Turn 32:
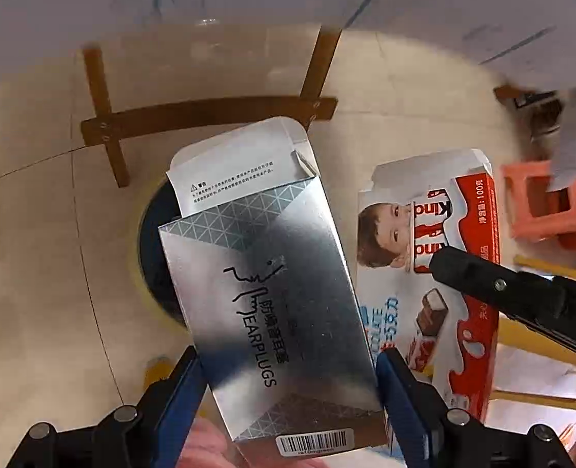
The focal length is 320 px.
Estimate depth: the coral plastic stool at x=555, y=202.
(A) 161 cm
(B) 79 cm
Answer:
B
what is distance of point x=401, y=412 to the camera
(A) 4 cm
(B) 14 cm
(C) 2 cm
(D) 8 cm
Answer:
D
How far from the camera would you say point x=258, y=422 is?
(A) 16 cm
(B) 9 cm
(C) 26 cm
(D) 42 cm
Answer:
B
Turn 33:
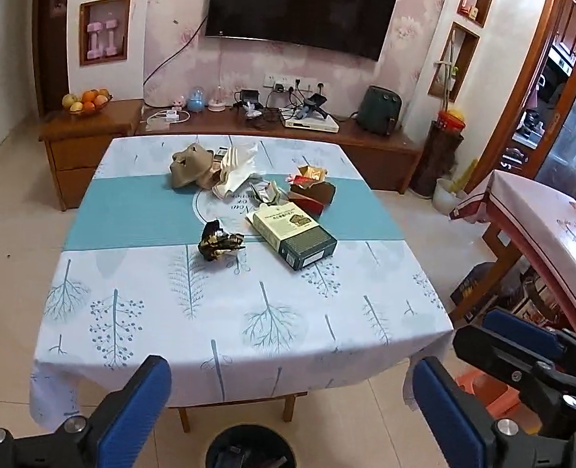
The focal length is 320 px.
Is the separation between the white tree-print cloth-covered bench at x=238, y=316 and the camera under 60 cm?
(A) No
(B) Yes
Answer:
B
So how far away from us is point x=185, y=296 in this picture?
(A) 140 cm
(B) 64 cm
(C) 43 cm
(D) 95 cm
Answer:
C
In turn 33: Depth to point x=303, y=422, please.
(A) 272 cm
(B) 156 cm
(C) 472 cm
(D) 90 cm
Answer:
D
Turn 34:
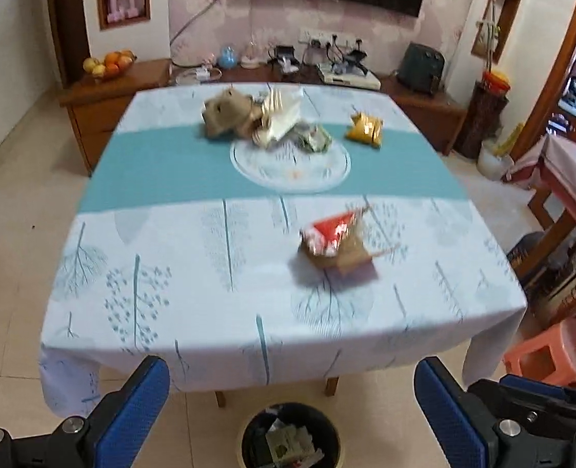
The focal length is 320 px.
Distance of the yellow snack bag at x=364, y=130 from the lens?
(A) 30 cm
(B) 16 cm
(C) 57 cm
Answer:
C
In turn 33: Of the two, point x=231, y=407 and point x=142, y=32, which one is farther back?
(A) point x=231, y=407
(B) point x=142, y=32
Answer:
B
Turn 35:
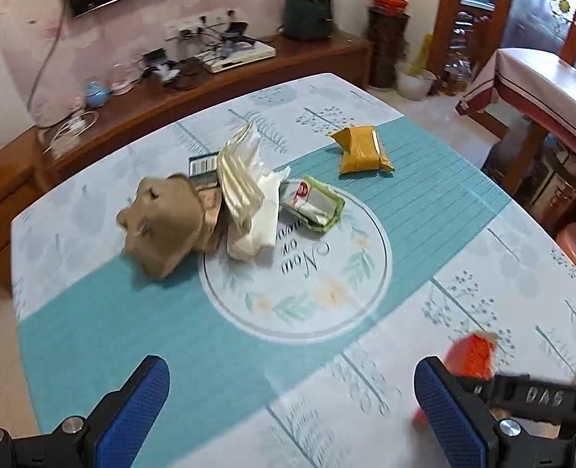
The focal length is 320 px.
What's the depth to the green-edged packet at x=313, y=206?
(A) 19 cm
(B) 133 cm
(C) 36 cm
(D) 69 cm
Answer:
C
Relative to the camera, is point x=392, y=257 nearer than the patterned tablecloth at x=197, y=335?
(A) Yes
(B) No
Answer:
B
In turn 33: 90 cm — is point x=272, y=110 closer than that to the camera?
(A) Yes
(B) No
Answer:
B
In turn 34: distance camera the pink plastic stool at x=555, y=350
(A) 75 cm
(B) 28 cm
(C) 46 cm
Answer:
A
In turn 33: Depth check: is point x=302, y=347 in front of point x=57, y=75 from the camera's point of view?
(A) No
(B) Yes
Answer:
B
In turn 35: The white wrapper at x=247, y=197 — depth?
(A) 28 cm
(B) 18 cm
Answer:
A
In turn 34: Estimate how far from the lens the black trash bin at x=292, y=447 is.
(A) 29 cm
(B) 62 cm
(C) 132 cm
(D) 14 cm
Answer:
B
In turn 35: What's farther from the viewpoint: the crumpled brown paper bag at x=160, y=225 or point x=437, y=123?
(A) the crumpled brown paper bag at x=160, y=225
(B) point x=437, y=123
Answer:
B
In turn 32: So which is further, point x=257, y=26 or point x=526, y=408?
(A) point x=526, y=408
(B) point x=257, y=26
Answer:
A
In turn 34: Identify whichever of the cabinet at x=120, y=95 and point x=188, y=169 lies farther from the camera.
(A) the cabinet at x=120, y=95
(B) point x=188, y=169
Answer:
A
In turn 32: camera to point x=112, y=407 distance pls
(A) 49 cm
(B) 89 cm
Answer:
A
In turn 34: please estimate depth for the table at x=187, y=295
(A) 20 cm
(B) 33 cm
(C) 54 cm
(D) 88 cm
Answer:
B
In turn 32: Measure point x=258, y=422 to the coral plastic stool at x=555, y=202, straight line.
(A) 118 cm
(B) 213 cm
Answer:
A
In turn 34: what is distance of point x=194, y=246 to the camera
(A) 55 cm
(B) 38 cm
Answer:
B
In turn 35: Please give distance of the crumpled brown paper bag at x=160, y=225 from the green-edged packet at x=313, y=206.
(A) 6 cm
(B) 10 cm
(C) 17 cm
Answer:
C
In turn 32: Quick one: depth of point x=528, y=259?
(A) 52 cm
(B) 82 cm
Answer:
B
